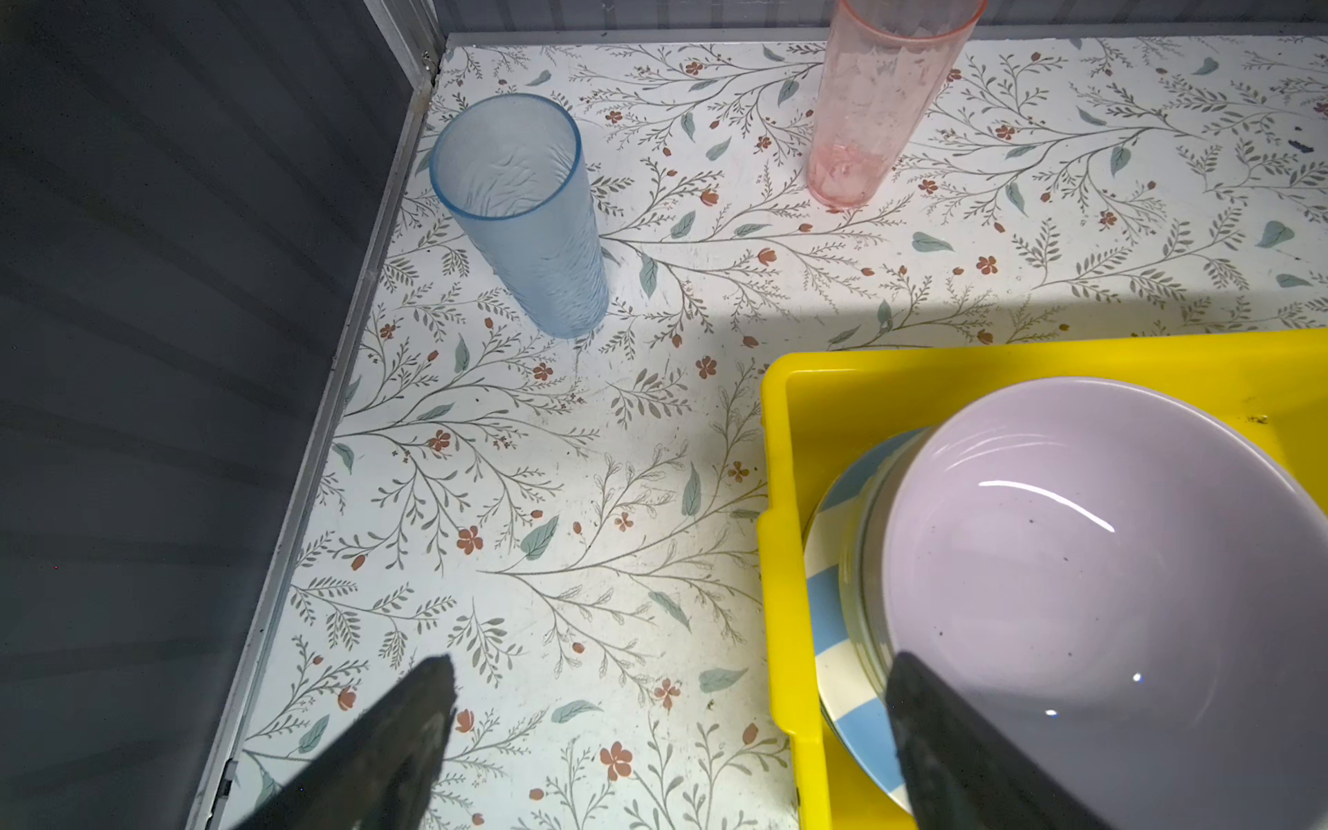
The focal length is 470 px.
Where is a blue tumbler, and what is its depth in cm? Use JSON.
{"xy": [509, 177], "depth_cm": 30.6}
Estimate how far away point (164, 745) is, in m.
0.309
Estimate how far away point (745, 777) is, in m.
0.276
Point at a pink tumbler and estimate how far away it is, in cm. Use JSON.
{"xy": [896, 41], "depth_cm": 26.3}
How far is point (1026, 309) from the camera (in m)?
0.356
